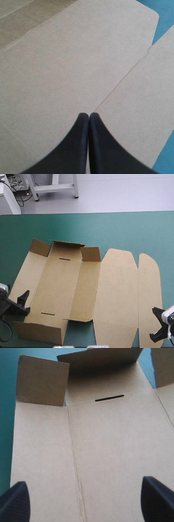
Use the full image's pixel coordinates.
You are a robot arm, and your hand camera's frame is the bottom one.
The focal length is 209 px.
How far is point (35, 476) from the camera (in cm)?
34.2
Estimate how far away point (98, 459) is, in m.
0.347
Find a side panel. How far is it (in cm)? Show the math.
Location: (45, 475)
Edges: (11, 482), (75, 473)
Size in the image = sqrt((75 - 11)^2 + (482 - 473)^2) = 65 px
Actual size: about 10.3 cm
Distance = focal length * actual size / size in the image = 209 * 10.3 / 65 = 33.1 cm
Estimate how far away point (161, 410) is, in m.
0.392
